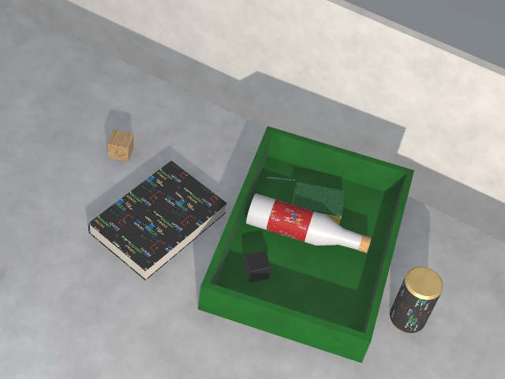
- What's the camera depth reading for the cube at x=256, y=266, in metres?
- Roughly 1.57 m.
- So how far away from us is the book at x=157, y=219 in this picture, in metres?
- Roughly 1.62 m.
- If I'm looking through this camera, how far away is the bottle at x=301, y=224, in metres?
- Roughly 1.62 m.
